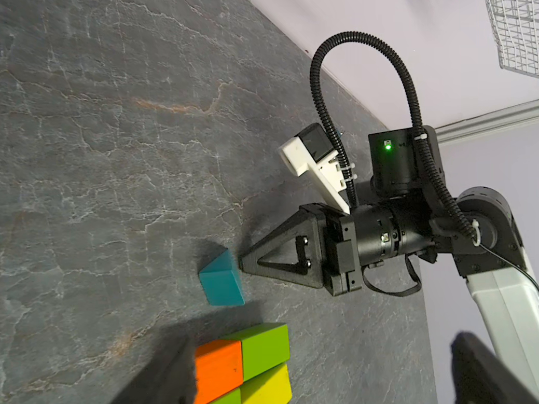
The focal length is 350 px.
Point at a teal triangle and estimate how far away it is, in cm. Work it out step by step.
Position in the image: (222, 279)
Edge pixels: (213, 259), (228, 305)
Apparent size = √((228 - 213)² + (305 - 259)²) = 48 px
Real size ≈ 3.9 cm
Distance = focal length × real size / apparent size = 350 × 3.9 / 48 = 28.4 cm
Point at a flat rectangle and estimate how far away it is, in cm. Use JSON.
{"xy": [244, 392], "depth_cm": 27.4}
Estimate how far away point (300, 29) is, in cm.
53.1
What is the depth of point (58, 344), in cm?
20.5
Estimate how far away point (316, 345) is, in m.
0.41
